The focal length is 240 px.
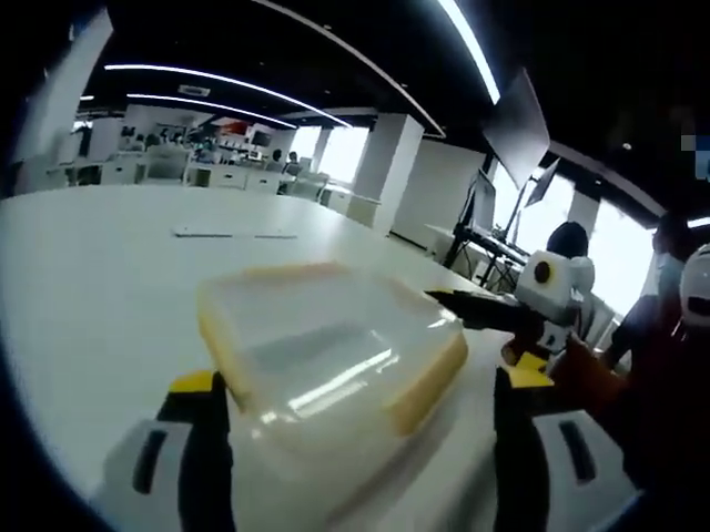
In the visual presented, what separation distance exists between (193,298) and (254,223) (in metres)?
0.37

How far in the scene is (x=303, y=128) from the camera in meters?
5.48

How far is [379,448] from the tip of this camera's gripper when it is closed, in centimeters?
9.6

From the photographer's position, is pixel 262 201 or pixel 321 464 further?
pixel 262 201

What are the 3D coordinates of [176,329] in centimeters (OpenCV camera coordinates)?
(-18.0, 6.2, 17.3)

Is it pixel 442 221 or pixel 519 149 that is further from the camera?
pixel 442 221

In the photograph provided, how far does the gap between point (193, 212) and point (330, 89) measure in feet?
15.75

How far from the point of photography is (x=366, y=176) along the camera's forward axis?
4669 mm

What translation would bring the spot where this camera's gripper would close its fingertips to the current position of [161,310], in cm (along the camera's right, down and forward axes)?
(-21.1, -0.3, 5.7)

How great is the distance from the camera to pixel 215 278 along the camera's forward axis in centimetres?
28.0

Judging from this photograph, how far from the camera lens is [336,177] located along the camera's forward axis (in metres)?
5.49

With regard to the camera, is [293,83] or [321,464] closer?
[321,464]

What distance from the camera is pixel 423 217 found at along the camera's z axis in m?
5.02

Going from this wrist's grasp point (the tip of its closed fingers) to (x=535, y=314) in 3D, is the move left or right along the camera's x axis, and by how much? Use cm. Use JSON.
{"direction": "right", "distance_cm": 20.6}

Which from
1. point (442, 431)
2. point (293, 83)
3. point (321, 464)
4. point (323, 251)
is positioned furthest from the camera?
point (293, 83)

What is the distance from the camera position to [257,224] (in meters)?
0.56

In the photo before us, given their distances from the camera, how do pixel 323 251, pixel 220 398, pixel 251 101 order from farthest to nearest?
pixel 251 101, pixel 323 251, pixel 220 398

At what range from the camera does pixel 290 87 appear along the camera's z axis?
12.494 feet

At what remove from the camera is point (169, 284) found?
223 mm

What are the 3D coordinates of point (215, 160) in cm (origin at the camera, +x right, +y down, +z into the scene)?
(-195.7, -145.4, 250.6)

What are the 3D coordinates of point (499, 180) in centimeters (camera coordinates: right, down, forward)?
(275.4, -170.5, 377.3)

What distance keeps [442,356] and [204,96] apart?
7525 mm

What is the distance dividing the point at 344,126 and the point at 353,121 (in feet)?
0.93

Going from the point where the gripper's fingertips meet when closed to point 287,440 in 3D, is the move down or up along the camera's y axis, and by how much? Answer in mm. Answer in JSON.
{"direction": "down", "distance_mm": 72}

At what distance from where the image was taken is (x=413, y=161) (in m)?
4.69

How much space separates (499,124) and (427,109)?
13.117 ft

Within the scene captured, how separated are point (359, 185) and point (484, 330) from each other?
4.76 m
